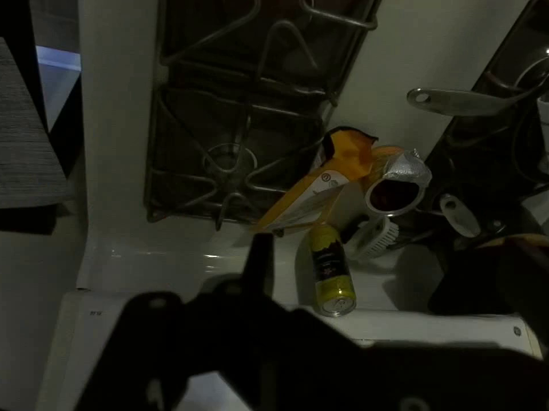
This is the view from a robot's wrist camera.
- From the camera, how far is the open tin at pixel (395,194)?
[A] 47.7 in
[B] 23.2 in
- B
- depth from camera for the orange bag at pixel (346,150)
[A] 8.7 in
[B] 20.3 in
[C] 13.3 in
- B
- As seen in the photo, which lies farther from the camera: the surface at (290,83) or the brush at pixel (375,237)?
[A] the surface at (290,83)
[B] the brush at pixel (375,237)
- B
